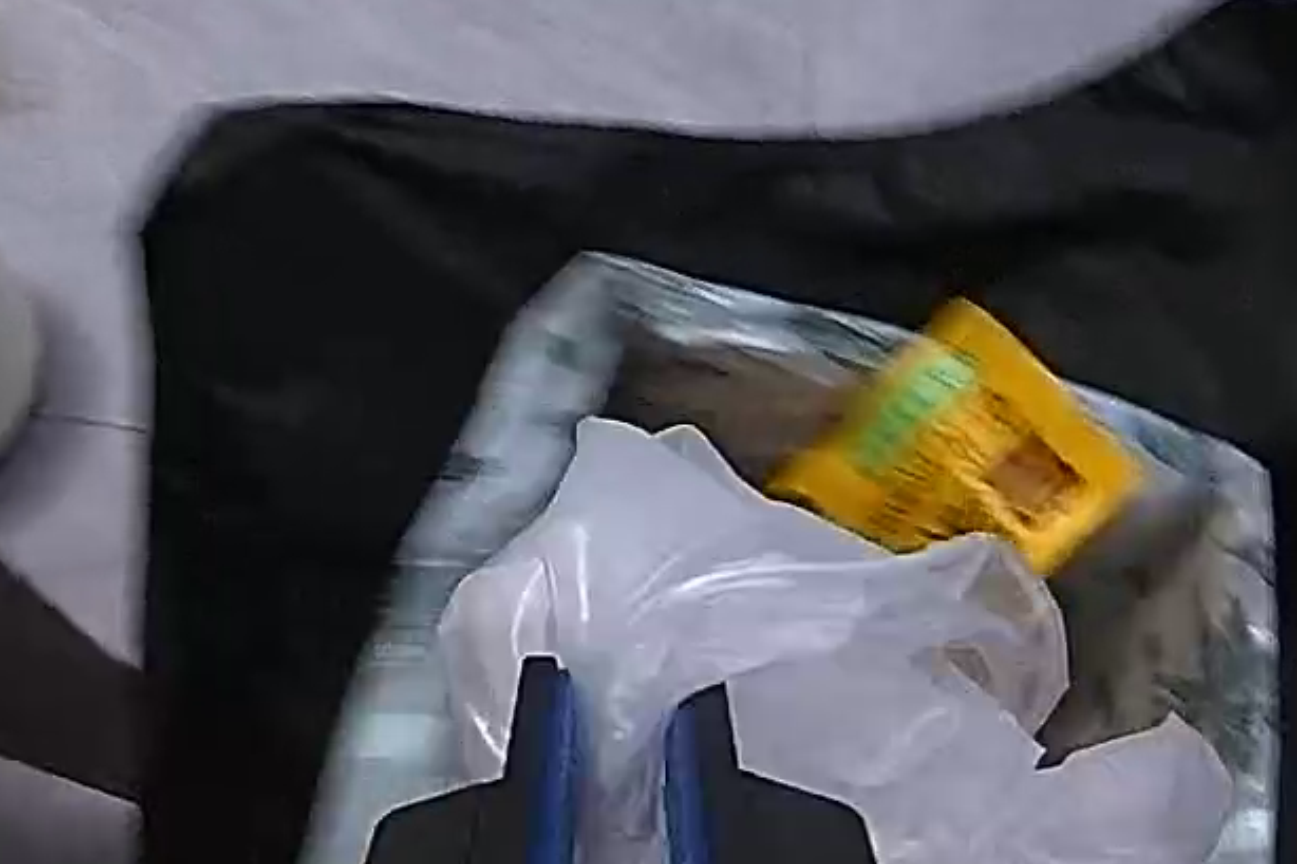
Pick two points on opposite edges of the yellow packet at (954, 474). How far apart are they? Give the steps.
True span ≈ 6.7 cm
Edge pixels: (862, 387), (1059, 573)
Apparent span = sqrt((1059 - 862)^2 + (573 - 387)^2) = 271 px
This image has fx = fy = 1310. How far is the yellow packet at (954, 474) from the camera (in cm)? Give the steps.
Depth = focal length * true span / apparent span = 1310 * 6.7 / 271 = 32.4 cm
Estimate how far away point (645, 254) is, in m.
0.461
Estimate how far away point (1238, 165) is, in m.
0.392
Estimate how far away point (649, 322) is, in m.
0.340
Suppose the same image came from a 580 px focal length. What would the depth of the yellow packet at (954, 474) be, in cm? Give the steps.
Depth = focal length * true span / apparent span = 580 * 6.7 / 271 = 14.3 cm
